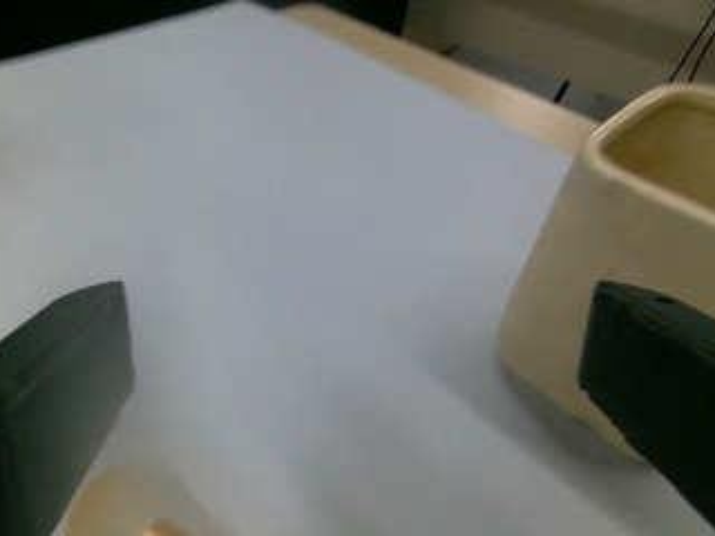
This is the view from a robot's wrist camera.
Out of the spot at x=25, y=173 and the spot at x=30, y=360, closest to the camera is the spot at x=30, y=360.
Out of the spot at x=45, y=112 and the spot at x=416, y=228, closest to the camera is the spot at x=416, y=228.
Out of the spot at x=456, y=262 and the spot at x=606, y=316, closest to the camera is the spot at x=606, y=316.
The segment joining the spot at x=30, y=360 and the spot at x=423, y=492 has a length of 6.2 in.
